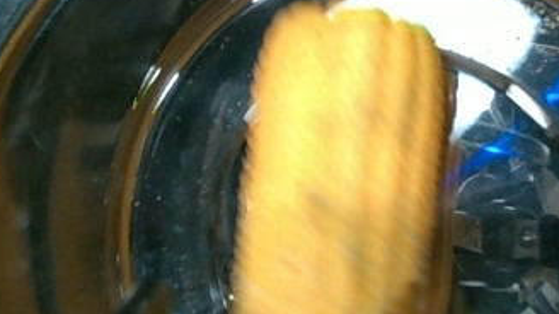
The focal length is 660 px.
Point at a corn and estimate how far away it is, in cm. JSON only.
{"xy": [334, 290], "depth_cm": 14.9}
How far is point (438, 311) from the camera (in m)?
0.17
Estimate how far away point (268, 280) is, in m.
0.15
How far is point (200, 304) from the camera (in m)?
0.22
